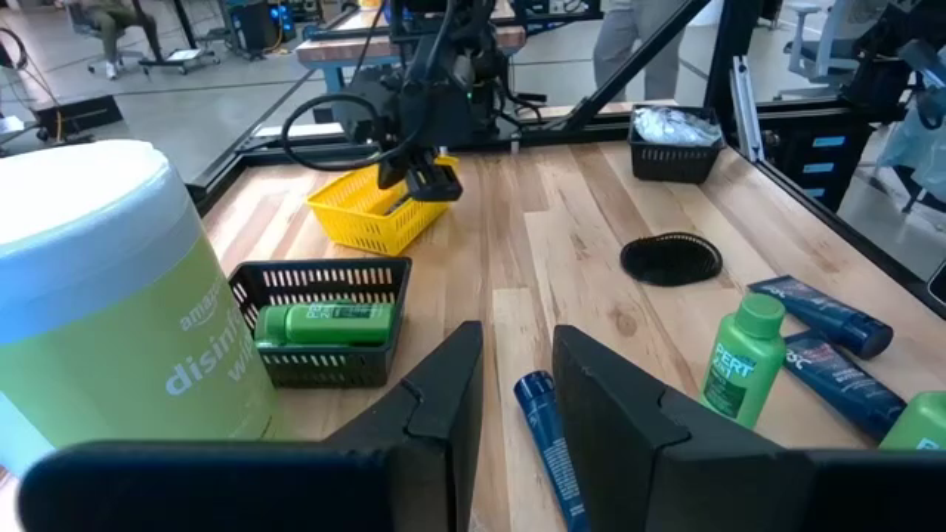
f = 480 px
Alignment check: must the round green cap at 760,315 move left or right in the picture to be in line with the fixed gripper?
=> Left
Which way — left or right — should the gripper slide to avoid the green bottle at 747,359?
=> Left
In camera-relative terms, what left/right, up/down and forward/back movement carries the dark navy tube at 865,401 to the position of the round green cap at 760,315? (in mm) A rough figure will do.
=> Left by 88 millimetres, up by 57 millimetres and back by 36 millimetres
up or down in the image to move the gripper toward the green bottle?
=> Down
